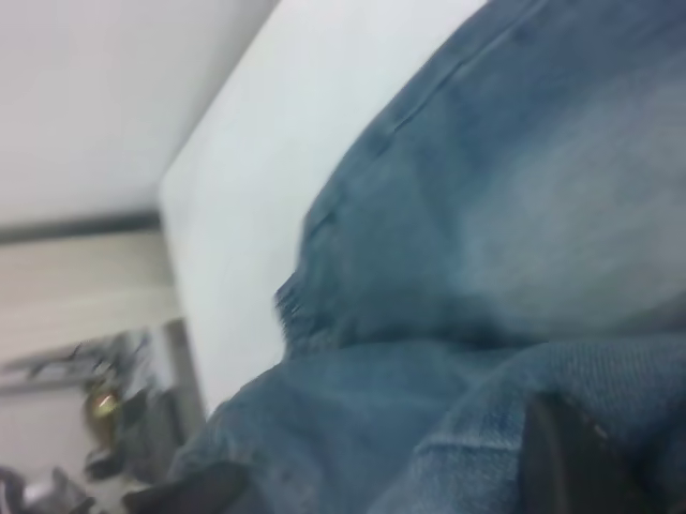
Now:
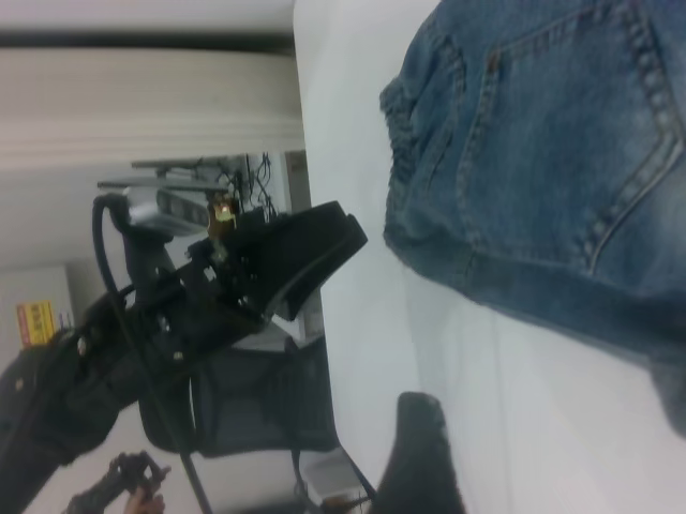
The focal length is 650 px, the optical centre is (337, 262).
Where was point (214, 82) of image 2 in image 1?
[86, 267]
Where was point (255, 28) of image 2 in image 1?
[121, 213]
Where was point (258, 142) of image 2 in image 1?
[136, 316]
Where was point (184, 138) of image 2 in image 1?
[60, 324]
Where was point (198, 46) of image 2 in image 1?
[66, 237]
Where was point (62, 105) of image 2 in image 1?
out of view
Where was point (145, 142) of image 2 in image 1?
[19, 335]
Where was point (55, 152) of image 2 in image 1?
out of view
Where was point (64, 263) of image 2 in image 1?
out of view
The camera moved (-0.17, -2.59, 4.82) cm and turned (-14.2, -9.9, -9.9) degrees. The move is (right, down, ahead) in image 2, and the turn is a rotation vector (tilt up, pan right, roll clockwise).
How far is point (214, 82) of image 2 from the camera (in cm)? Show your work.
Match in image 1: (86, 267)
Lens distortion: small
With the camera's turn undone = (86, 267) rotated by (14.2, 9.9, 9.9) degrees = (218, 73)
Parallax in y = 73 − 82 = -9 px, too small to triangulate
Depth ≈ 84.5 cm
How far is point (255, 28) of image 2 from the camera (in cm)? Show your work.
Match in image 1: (121, 213)
Lens distortion: small
With the camera's turn undone = (121, 213) rotated by (14.2, 9.9, 9.9) degrees = (257, 22)
Parallax in y = 22 − 28 = -6 px, too small to triangulate
Depth ≈ 86.1 cm
